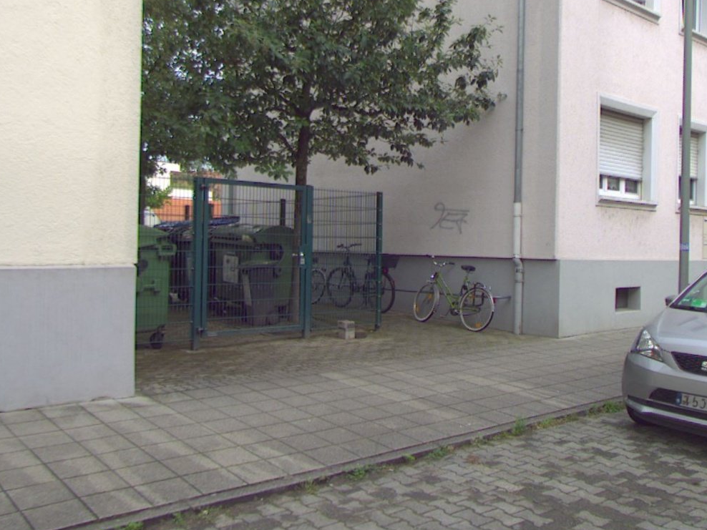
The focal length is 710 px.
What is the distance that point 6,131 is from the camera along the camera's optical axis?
5306 mm

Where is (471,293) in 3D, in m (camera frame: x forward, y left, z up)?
(10.84, -1.81, -0.42)

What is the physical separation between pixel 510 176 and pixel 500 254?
1177 millimetres

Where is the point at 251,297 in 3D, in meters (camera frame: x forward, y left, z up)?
(10.36, 1.48, -0.45)

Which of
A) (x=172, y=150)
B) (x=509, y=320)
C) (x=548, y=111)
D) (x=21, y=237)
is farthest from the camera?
(x=172, y=150)

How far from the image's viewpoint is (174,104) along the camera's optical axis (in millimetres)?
8953

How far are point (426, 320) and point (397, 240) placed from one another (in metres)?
1.76

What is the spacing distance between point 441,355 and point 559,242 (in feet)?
10.2

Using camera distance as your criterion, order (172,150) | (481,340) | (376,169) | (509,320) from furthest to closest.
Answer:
1. (172,150)
2. (376,169)
3. (509,320)
4. (481,340)

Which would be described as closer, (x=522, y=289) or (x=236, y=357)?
(x=236, y=357)

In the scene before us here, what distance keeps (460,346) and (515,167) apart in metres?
3.14

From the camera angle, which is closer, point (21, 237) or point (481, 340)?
point (21, 237)

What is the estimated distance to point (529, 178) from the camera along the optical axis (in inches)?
417

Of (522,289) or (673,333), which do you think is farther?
(522,289)

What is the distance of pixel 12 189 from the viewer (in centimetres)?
533

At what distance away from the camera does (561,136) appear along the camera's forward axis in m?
10.2

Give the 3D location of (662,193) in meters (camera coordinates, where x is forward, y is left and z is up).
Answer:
(12.24, -5.34, 1.19)

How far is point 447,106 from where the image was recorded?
1010cm

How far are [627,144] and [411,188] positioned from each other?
11.9 ft

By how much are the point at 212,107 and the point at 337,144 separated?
8.71 feet

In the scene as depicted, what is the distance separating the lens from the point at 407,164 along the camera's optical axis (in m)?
12.5

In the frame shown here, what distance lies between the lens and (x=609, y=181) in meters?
11.5

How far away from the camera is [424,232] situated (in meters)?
12.2
